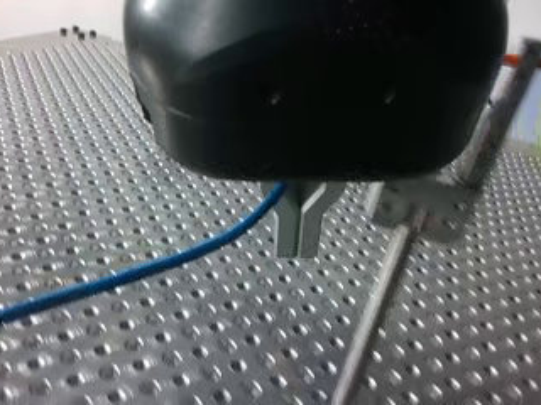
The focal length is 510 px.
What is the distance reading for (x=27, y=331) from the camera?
0.773 ft

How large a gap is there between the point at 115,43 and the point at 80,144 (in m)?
0.39

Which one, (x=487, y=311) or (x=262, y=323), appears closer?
(x=262, y=323)

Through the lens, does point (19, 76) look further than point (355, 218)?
Yes

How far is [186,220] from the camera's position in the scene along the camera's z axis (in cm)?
35.1

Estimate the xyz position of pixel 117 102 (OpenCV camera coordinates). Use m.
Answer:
(-0.160, -0.105, 0.539)

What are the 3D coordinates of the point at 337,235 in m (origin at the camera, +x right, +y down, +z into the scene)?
(0.048, 0.024, 0.369)

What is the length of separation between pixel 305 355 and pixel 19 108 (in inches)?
14.60

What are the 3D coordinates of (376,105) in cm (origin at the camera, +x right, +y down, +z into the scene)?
(1.6, -1.5, 8.0)

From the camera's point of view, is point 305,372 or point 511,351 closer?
point 305,372

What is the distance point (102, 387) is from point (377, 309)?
0.396 ft

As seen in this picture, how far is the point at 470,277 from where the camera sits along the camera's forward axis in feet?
1.16

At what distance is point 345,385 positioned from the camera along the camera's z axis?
208 mm

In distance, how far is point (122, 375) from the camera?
0.22 m

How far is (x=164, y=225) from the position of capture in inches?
13.38

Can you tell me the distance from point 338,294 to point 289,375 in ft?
0.25

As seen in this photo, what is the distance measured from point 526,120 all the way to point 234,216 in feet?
1.74

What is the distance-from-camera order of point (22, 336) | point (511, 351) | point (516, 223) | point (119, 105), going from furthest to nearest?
1. point (119, 105)
2. point (516, 223)
3. point (511, 351)
4. point (22, 336)

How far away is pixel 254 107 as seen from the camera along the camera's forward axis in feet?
0.26

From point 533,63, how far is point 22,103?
466mm

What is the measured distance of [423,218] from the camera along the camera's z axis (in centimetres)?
16.4

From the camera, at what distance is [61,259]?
0.29 m

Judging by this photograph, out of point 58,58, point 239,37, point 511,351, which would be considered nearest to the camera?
point 239,37
